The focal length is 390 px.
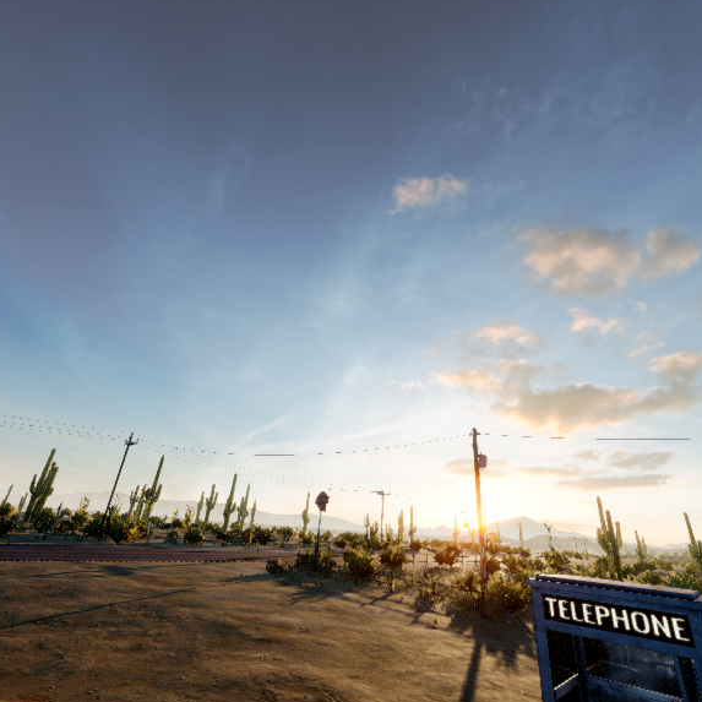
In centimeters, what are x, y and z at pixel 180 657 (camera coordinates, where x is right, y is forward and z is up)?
(-381, 889, -684)

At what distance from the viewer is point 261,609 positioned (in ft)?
44.9

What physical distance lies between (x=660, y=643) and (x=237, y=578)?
20.8m

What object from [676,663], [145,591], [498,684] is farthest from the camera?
[145,591]

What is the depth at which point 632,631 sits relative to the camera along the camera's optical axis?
8.54ft

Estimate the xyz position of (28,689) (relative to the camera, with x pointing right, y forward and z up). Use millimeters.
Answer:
(-5573, 6844, -5850)

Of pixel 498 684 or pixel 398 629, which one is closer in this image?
pixel 498 684

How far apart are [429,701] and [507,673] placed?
11.5ft

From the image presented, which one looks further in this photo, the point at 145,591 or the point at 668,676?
the point at 145,591

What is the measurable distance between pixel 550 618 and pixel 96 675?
29.4 feet

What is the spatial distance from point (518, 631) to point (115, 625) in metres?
13.7

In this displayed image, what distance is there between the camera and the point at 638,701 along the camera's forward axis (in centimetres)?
315

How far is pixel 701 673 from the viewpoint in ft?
7.76

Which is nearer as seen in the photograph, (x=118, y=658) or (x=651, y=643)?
(x=651, y=643)

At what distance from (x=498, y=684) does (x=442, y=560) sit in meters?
32.9

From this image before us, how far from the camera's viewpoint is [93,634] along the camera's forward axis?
976 centimetres

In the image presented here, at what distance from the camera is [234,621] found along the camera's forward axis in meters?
11.8

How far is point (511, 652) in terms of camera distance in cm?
1215

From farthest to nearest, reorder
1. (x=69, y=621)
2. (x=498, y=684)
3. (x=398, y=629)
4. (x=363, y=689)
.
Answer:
1. (x=398, y=629)
2. (x=69, y=621)
3. (x=498, y=684)
4. (x=363, y=689)

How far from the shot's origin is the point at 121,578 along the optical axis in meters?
16.4

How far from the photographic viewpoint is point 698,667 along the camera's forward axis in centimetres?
238

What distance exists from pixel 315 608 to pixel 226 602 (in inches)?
130

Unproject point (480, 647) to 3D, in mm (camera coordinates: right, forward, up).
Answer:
(3921, 12313, -9032)
